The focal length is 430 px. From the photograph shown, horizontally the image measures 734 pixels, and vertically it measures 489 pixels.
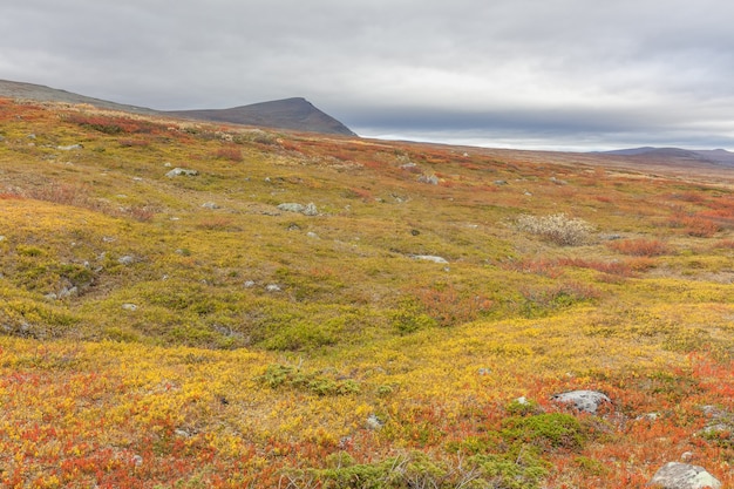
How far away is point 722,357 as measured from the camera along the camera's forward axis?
38.9 feet

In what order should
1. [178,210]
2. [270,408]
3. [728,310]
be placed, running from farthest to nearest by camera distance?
1. [178,210]
2. [728,310]
3. [270,408]

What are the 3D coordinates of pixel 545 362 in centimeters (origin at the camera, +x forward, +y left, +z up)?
(1203, -501, -332)

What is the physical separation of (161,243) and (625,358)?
18.8 metres

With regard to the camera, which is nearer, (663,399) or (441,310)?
(663,399)

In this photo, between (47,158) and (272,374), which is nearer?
(272,374)

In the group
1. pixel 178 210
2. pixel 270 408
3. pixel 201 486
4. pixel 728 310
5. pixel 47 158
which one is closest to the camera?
pixel 201 486

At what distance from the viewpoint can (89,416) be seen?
25.6 feet

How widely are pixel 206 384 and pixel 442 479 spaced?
18.8 ft

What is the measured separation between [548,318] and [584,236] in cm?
2433

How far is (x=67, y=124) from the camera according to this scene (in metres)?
52.6

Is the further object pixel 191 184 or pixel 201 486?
pixel 191 184

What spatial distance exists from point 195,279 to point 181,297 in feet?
5.12

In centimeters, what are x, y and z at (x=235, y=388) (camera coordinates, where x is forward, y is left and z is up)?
(981, 302, -330)

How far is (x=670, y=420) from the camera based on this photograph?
884 centimetres

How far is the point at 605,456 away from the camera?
25.4ft

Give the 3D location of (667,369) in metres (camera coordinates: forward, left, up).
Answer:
(10.95, -7.67, -3.20)

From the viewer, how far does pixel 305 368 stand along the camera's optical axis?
1134 cm

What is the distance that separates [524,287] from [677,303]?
243 inches

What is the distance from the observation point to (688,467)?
6.97 meters

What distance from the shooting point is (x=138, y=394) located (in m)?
8.85

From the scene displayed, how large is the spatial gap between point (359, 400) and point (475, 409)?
101 inches

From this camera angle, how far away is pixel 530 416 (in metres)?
8.83
